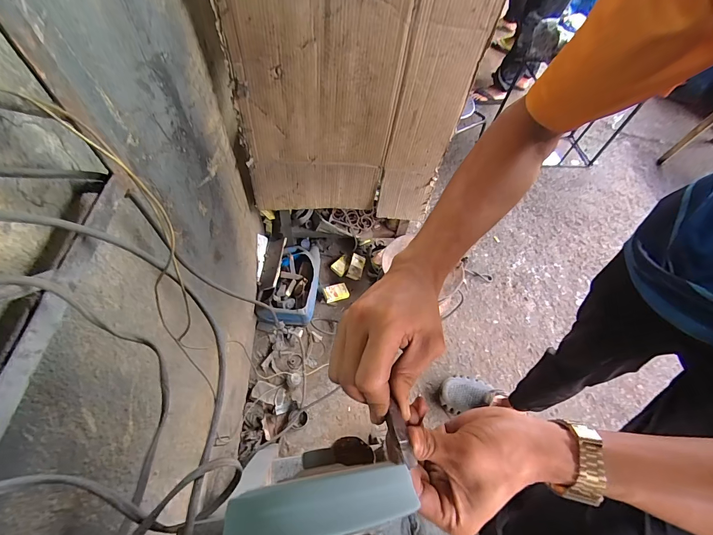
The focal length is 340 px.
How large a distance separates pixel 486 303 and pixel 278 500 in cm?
130.3

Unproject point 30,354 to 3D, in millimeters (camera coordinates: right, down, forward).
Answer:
(-259, 69, 269)

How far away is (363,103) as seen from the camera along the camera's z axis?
827 millimetres

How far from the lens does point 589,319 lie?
60.7cm

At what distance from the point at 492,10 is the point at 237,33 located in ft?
1.680

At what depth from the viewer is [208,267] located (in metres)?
0.785

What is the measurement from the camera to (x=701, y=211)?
41.7 cm

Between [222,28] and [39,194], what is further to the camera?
[222,28]

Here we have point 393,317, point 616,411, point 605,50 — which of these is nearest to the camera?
point 393,317

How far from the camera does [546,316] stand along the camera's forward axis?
1322 millimetres

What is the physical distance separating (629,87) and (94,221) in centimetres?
50.7

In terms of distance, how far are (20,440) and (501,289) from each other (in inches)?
55.21

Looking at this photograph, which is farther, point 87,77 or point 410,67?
point 410,67

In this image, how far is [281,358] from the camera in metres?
1.143

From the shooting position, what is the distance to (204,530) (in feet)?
0.940

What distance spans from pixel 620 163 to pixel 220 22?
2114 millimetres

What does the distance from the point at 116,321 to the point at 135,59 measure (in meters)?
0.382

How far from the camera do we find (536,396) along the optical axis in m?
0.854

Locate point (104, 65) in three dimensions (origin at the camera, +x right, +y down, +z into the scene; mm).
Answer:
(-320, -257, 430)

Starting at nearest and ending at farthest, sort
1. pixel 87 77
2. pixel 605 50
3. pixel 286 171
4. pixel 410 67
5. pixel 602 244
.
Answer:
1. pixel 605 50
2. pixel 87 77
3. pixel 410 67
4. pixel 286 171
5. pixel 602 244

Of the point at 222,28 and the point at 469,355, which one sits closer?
the point at 222,28

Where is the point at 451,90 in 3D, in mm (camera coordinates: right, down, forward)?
(226, -419, 802)

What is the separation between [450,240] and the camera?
1.032ft
